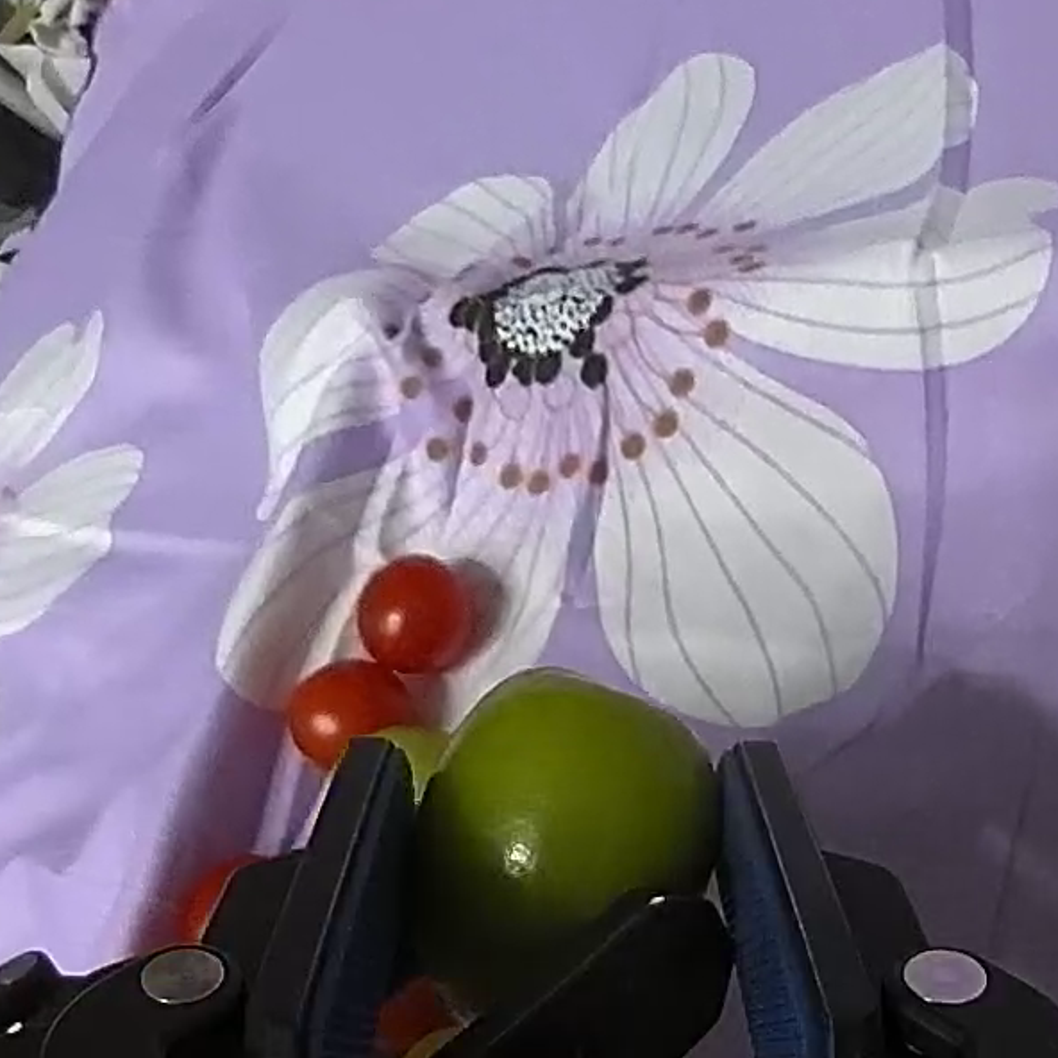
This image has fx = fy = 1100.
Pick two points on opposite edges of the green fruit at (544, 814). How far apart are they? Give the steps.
Physical size ≈ 3.2 cm
Opposite edges: (417, 881), (694, 736)
Size in pixels = √((694 − 417)² + (881 − 736)²) = 313 px
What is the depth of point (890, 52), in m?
0.293
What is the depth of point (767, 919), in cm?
8.6
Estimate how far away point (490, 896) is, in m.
0.101
